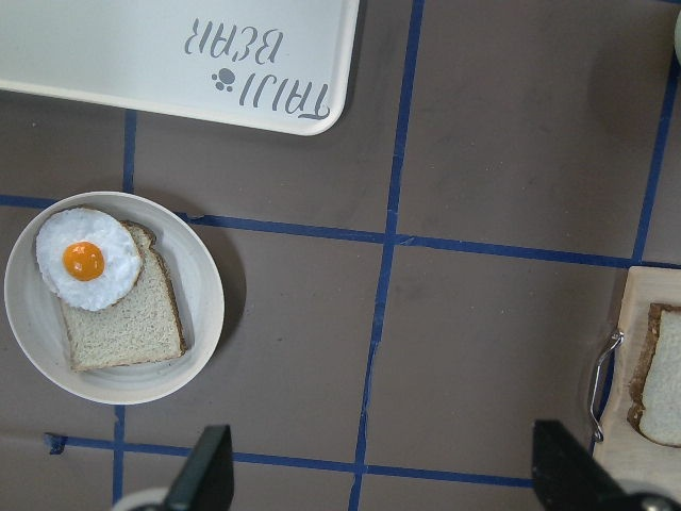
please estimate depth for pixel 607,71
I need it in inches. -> 17.2 inches
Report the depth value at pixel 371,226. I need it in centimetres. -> 46.0 centimetres
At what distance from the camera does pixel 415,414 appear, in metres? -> 0.493 metres
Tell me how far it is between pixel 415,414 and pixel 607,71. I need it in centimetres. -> 36.4 centimetres
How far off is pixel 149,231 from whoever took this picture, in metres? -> 0.450 metres
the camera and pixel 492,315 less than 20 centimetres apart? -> no
